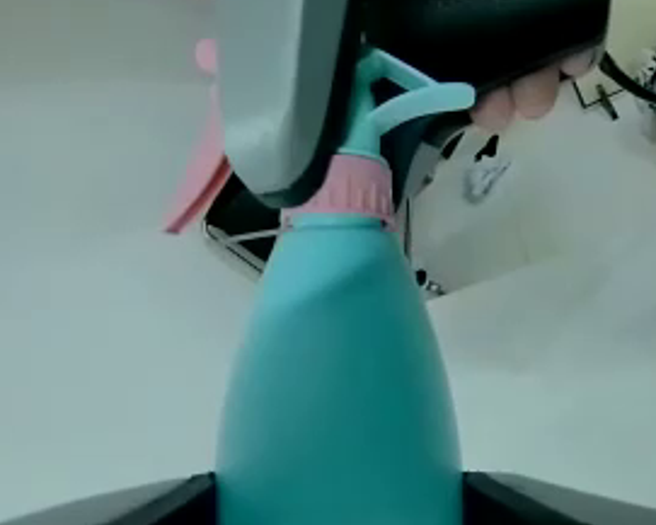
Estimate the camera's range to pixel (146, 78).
142.8 cm.
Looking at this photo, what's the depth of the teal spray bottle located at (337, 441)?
6.1 cm.
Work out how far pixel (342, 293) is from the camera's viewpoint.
6.7 cm.
